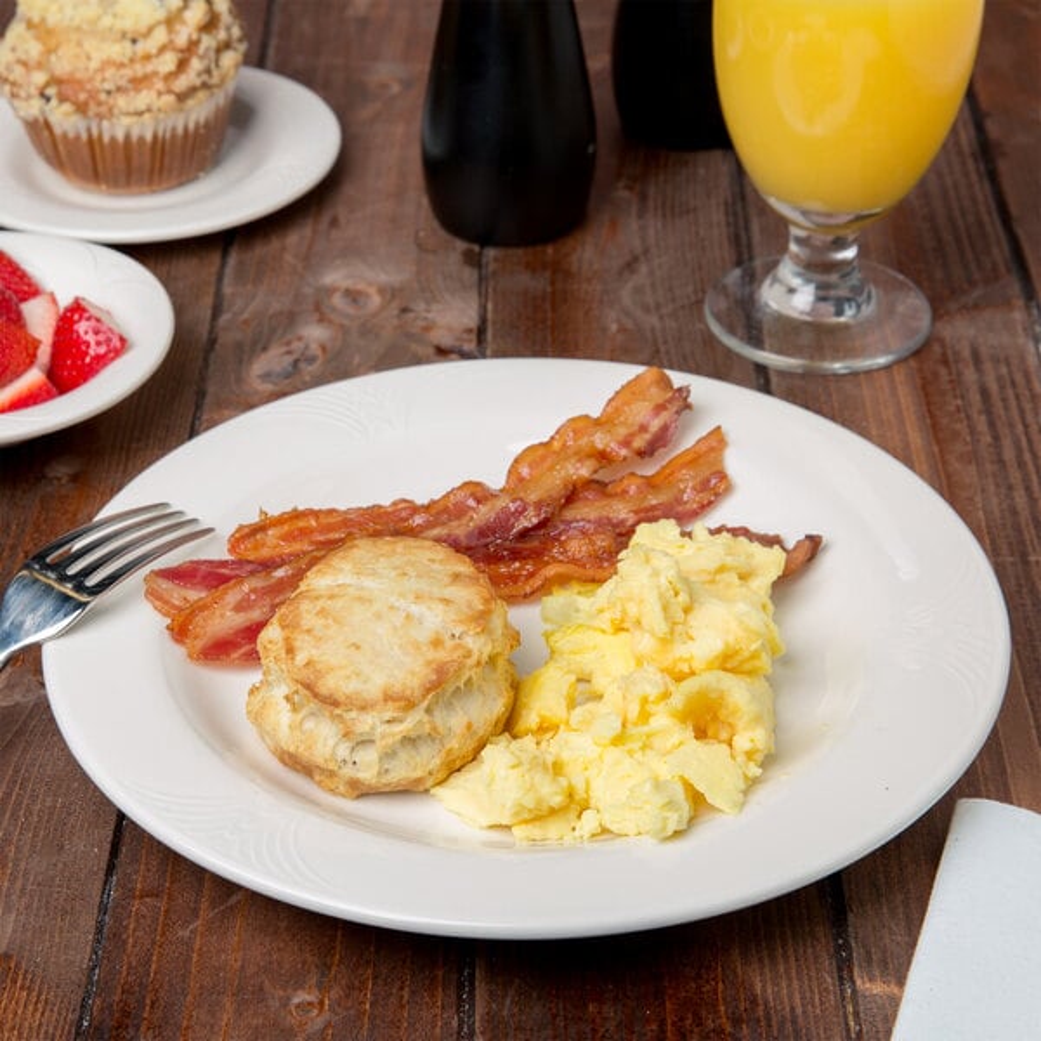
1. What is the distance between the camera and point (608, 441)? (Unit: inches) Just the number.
31.9
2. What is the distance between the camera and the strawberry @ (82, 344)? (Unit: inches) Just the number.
34.3
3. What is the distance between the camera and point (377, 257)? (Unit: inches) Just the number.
39.5
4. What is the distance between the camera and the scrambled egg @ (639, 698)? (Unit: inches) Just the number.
26.7
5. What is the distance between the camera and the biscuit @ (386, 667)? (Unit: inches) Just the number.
26.5
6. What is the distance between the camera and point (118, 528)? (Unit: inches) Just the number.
30.1
